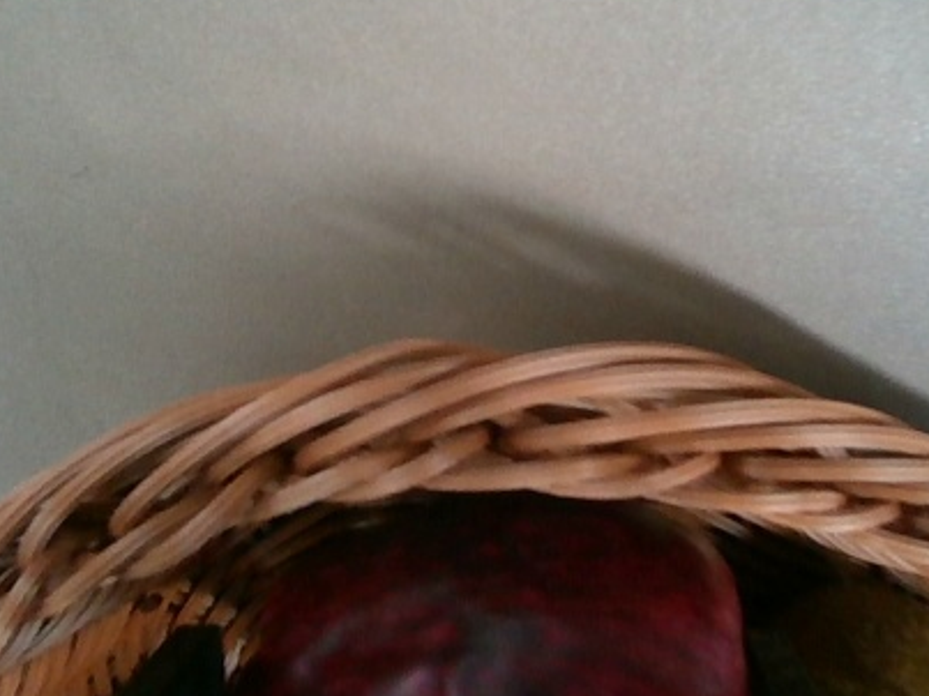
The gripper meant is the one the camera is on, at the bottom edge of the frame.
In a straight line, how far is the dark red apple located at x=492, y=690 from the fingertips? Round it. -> 5 centimeters from the fingertips.
